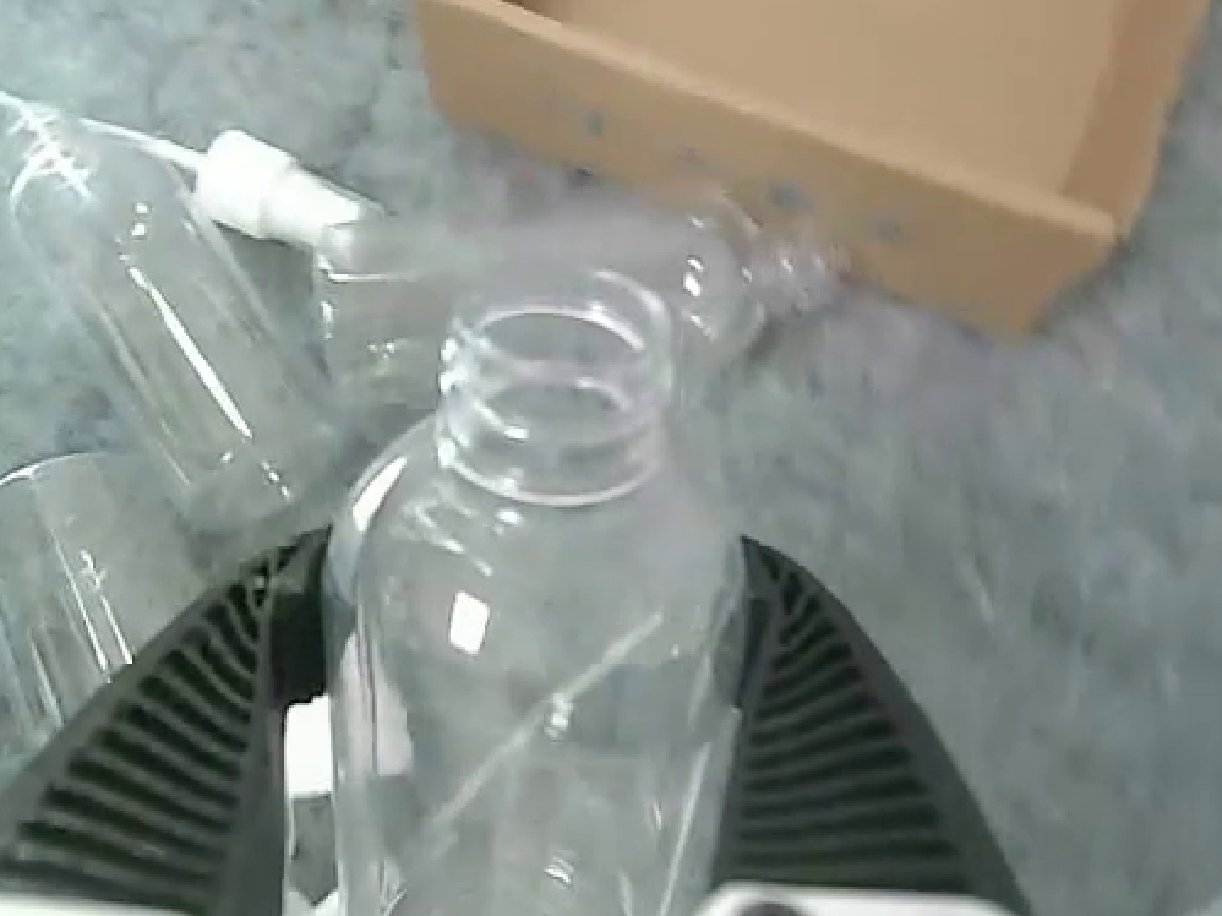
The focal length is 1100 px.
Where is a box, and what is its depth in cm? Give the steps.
Position in the image: (755, 145)
Opposite edges: (427, 66), (1184, 66)
Apparent size = 1184 - 427 = 757 px
Physical size ~ 17.3 cm
Distance from the camera = focal length * physical size / apparent size = 1100 * 17.3 / 757 = 25.1 cm
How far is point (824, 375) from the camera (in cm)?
27.7
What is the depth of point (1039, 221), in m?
0.225
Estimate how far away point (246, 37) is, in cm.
32.4
